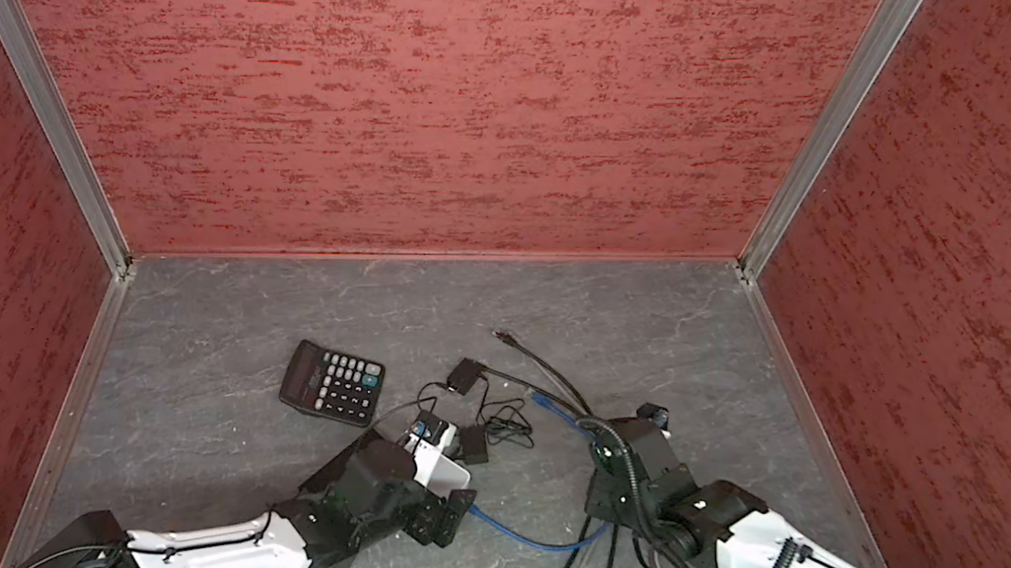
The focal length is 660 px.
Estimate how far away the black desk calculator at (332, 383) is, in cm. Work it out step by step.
Actual span ≈ 11.7 cm
Endpoints: (321, 417), (342, 349)
Span in the image = √((342 − 321)² + (417 − 349)²) = 71 px
Depth = focal length × actual span / span in the image = 660 × 11.7 / 71 = 108.8 cm
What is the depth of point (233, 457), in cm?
97.9
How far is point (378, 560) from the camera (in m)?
0.88
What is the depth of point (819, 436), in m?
1.07
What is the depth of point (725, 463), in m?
0.98
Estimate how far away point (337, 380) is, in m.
1.04
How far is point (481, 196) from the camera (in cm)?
115.9
